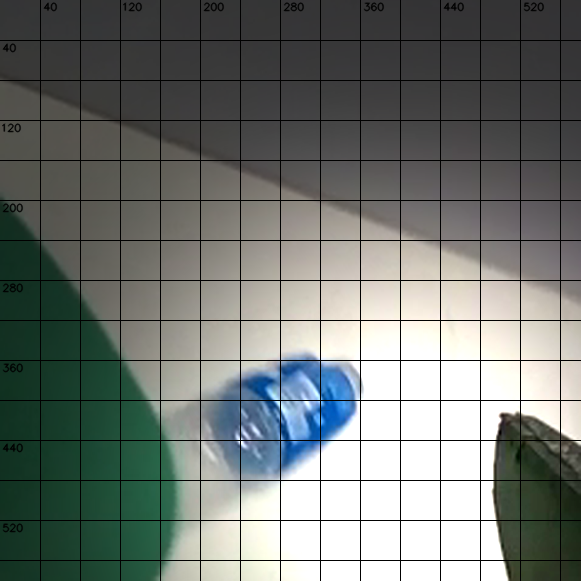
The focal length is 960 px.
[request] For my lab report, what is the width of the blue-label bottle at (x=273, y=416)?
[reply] 57 millimetres or so.
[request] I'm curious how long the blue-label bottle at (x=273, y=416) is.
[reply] I make the blue-label bottle at (x=273, y=416) about 105 millimetres.
